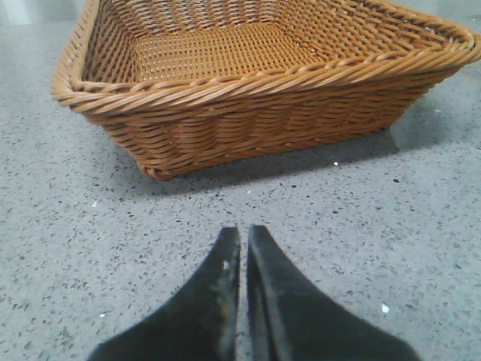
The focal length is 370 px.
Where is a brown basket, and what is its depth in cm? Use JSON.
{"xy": [198, 84], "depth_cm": 17.3}
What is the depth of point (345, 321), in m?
0.063
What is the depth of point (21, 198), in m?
0.214
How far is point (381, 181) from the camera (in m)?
0.214
